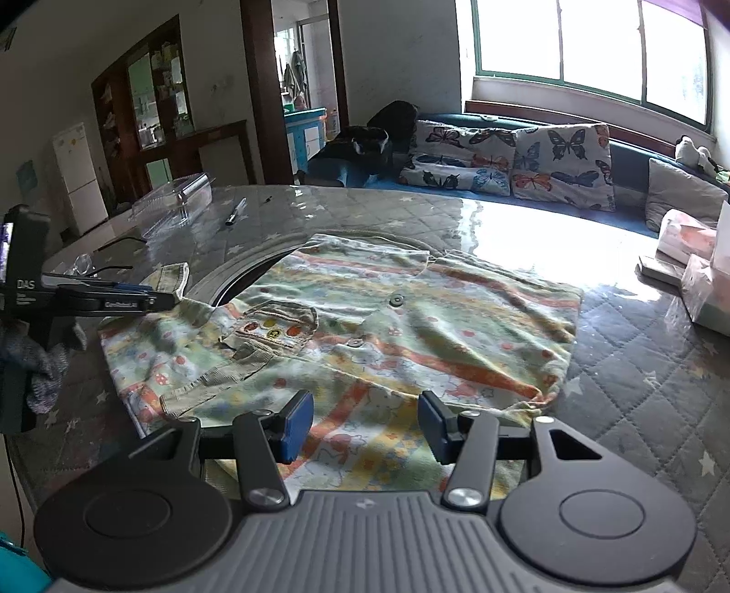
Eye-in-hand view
distance from camera to the sleeve @ x=174, y=276 (metres): 0.38
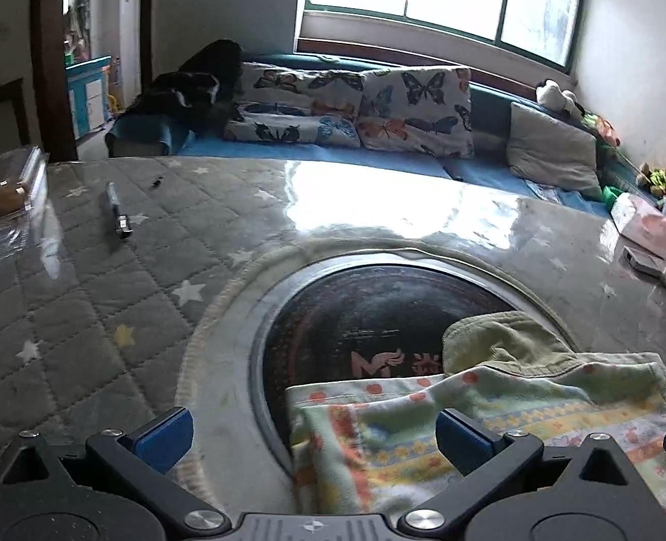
distance from camera to the table @ x=58, y=318 (metres): 0.23
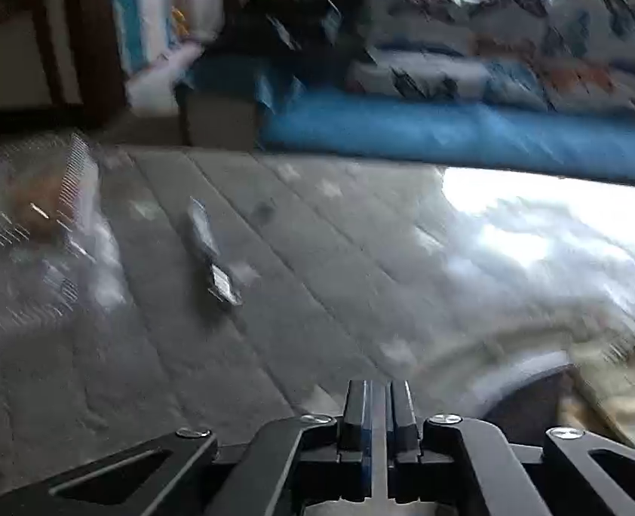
distance from camera to the surface at x=493, y=175 (metres): 0.50
